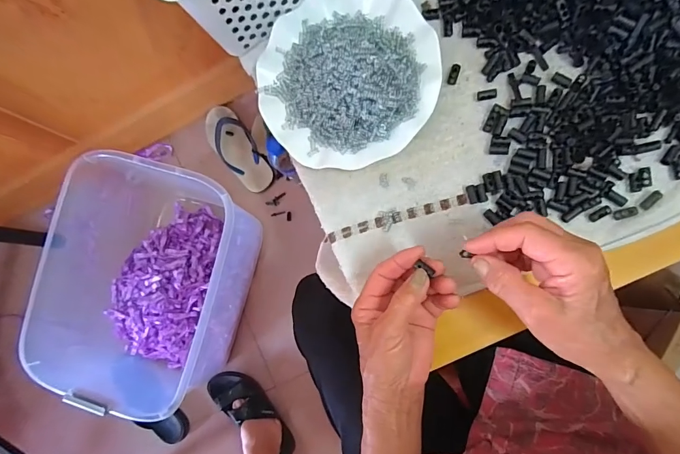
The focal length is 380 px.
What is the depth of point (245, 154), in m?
0.923
